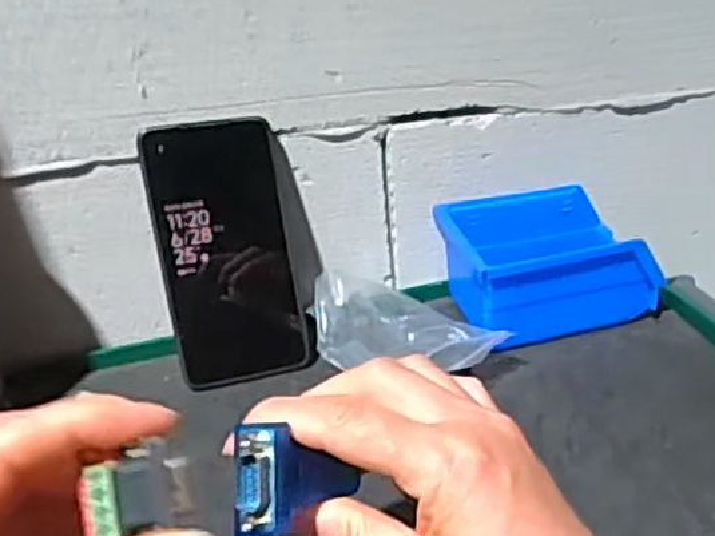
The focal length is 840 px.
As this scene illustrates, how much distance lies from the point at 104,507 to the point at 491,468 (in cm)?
11.2

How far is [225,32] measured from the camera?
0.533 meters

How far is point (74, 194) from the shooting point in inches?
21.76

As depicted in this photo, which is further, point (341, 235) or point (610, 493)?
point (341, 235)

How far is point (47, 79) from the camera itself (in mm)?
523

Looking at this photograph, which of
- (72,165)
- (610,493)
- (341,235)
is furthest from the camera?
(341,235)

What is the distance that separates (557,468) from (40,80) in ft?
1.187

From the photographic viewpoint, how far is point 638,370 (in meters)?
0.529

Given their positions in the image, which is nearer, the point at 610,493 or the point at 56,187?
the point at 610,493

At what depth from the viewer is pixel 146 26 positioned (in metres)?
0.522

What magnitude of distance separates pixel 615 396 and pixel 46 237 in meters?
0.359

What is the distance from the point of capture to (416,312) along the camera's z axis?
22.68 inches

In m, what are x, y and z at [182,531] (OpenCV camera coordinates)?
(-0.046, 0.073, 0.249)

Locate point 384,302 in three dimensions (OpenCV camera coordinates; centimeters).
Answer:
(2.2, 2.4, 59.2)

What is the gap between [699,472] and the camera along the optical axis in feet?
1.432

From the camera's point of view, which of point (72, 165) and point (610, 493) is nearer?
point (610, 493)

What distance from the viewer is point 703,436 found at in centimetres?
46.3

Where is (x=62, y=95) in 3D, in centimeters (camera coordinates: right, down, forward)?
(-16.1, -9.8, 52.9)

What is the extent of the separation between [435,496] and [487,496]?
17 mm

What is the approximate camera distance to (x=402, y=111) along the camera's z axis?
57.9 centimetres

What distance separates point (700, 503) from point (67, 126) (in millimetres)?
416

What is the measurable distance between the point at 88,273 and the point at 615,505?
13.86 inches

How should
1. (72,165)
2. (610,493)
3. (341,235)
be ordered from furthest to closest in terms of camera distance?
(341,235) → (72,165) → (610,493)
